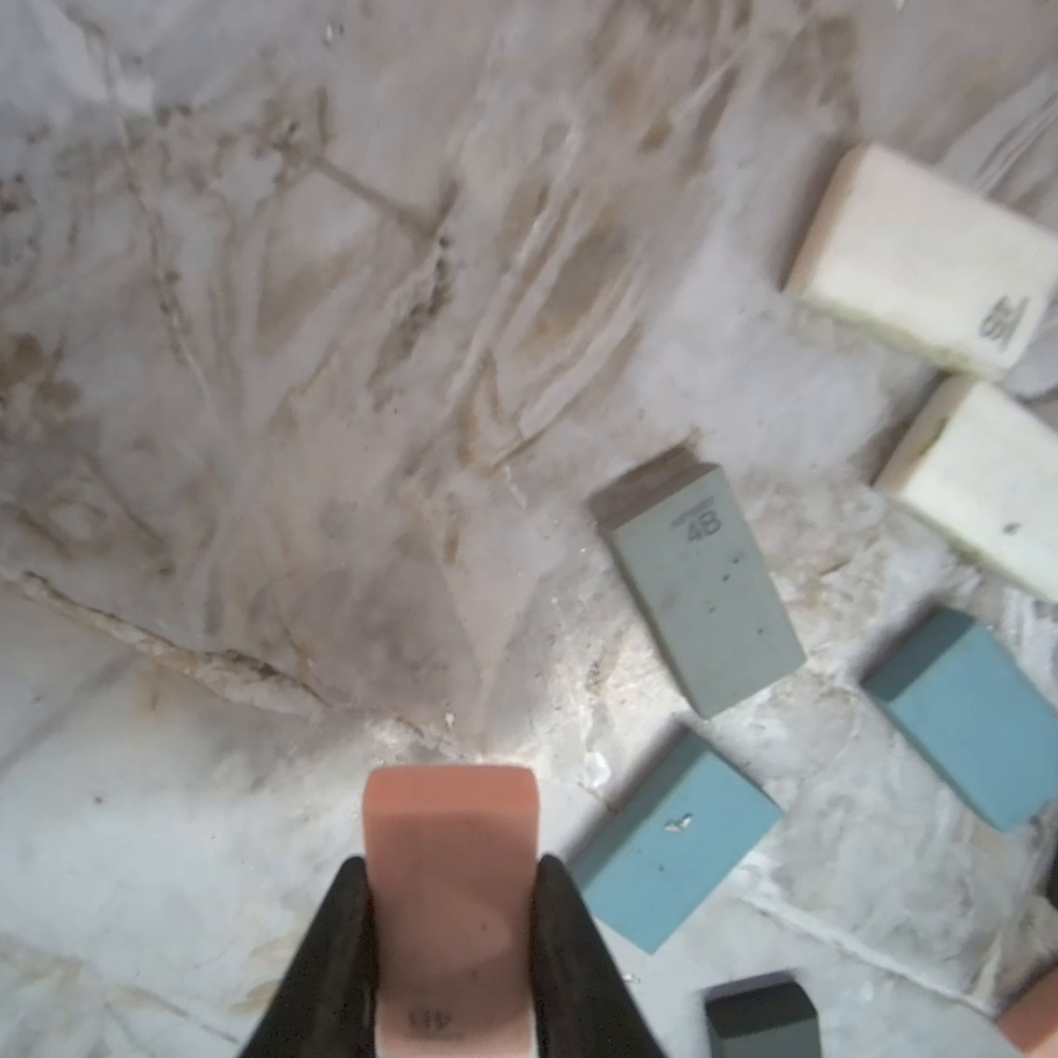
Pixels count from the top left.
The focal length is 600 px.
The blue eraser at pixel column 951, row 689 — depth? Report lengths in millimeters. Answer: ~124mm.
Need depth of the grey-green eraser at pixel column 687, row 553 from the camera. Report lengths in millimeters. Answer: ~117mm.
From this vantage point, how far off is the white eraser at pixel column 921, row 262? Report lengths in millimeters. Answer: ~106mm.
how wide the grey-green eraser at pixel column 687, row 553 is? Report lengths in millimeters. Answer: ~25mm.
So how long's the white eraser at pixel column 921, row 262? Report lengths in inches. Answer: ~2in.
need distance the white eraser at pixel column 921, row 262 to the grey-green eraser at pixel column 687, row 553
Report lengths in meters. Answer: ~0.06m.
